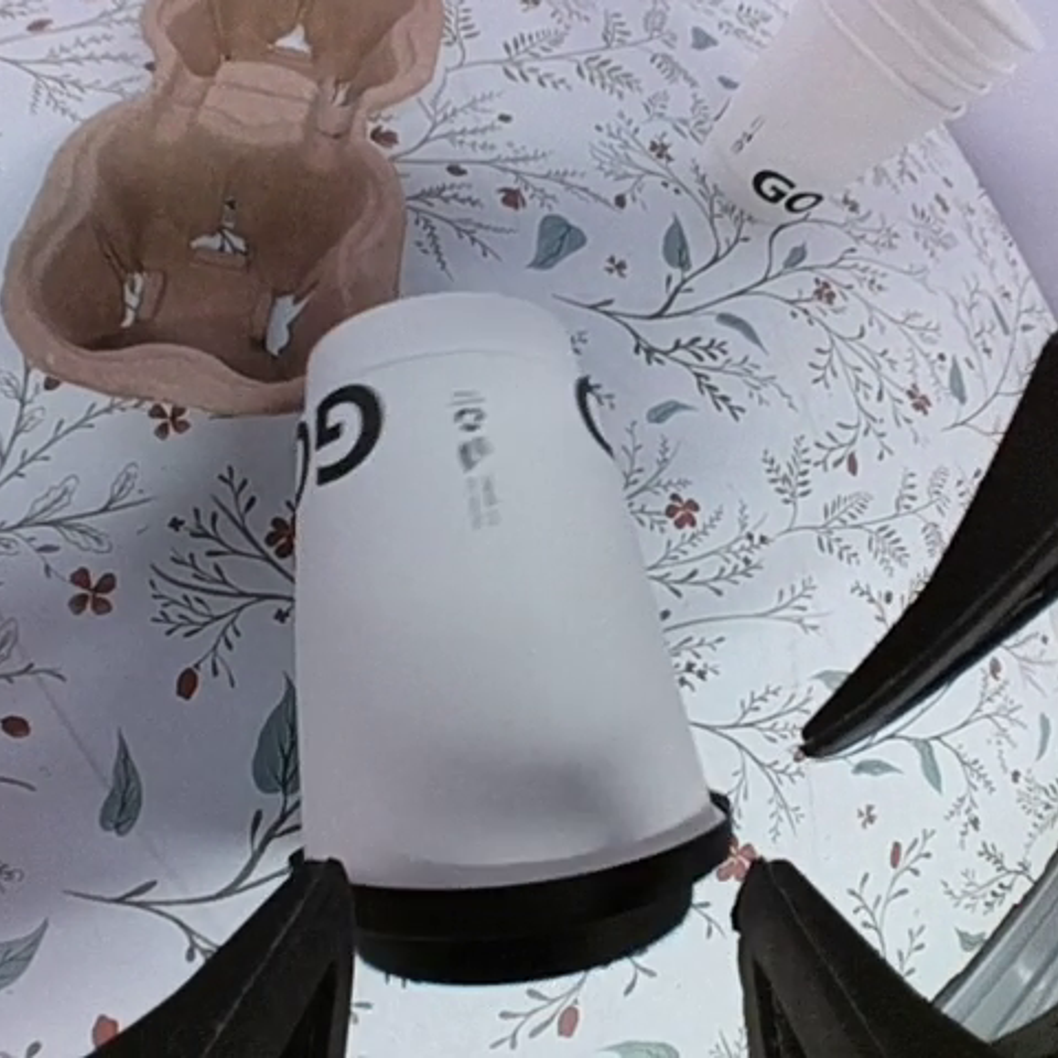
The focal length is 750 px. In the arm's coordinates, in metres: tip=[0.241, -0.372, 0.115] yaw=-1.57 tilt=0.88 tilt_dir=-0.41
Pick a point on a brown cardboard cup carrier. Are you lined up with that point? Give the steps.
Brown cardboard cup carrier: at (214, 219)
Spot straight below the gripper: (520, 889)
Offset right in the picture ≈ -0.069 m
Offset up in the picture ≈ 0.179 m
Picture right, in the arm's axes = (cos(yaw), sin(yaw)) = (cos(-1.57), sin(-1.57)) = (0.001, -1.000)
Picture up, in the arm's axes = (-sin(yaw), cos(yaw)) = (1.000, 0.001)
Move = offset right × picture right + offset up × picture up = -0.069 × (0.001, -1.000) + 0.179 × (1.000, 0.001) = (0.179, 0.069) m
Goal = tip + move = (0.241, -0.372) + (0.179, 0.069) = (0.420, -0.303) m
Length of the move = √(0.179² + 0.069²) = 0.192 m
Lined up (within 0.02 m)? 0.192 ≥ 0.02, so no
